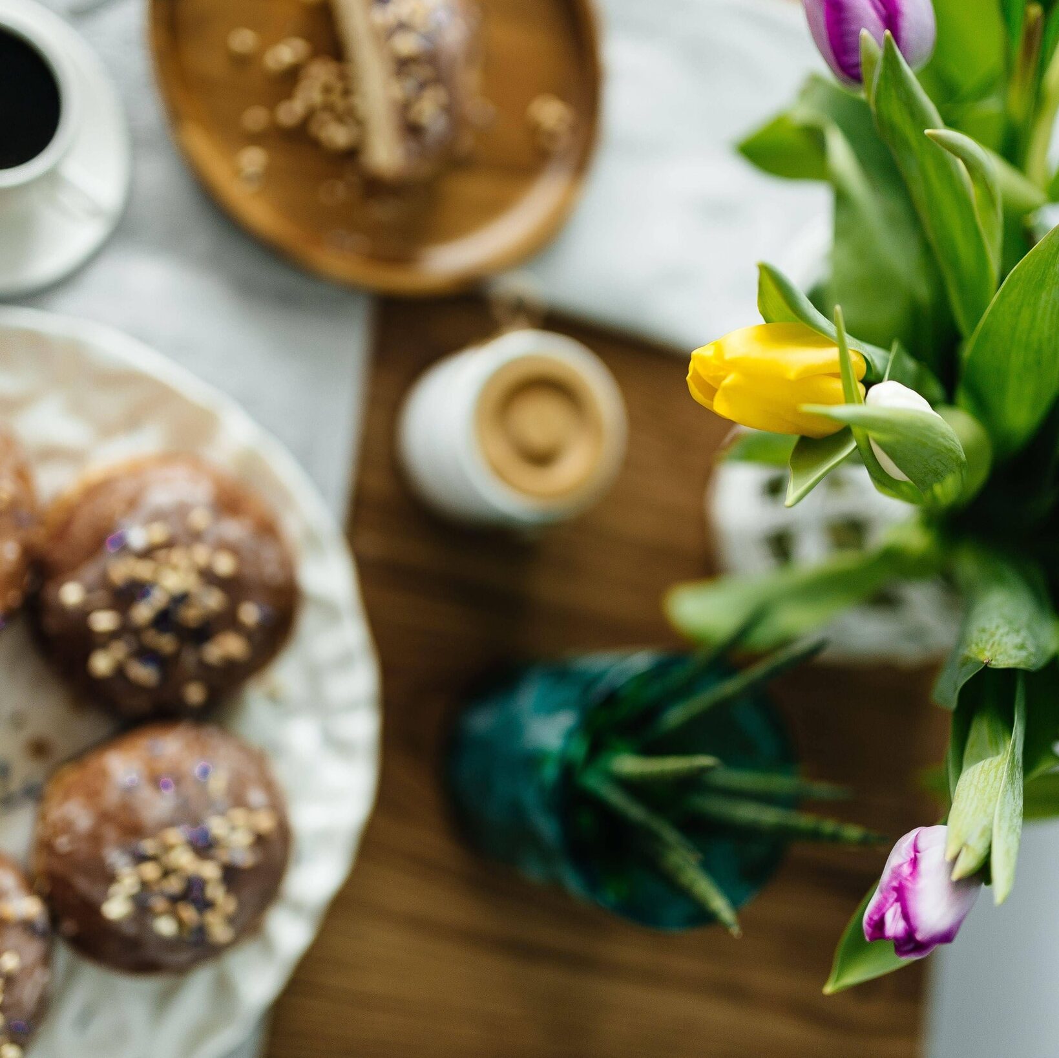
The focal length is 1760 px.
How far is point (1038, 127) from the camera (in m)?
0.53
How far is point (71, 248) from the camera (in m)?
0.64
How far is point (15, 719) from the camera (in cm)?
61.5
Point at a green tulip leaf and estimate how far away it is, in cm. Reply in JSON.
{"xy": [935, 187], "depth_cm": 49.0}
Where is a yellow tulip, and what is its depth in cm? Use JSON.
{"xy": [772, 378], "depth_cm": 44.7}
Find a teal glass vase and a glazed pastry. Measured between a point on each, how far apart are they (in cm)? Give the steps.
Teal glass vase: at (576, 827), depth ≈ 61.9 cm
Glazed pastry: at (163, 587), depth ≈ 60.5 cm
Offset in the image plane ≈ 16.6 cm
Depth offset = 61.9 − 60.5 = 1.4 cm
Distance = √(offset in the image plane² + depth offset²) = √(16.6² + 1.4²) = 16.7 cm
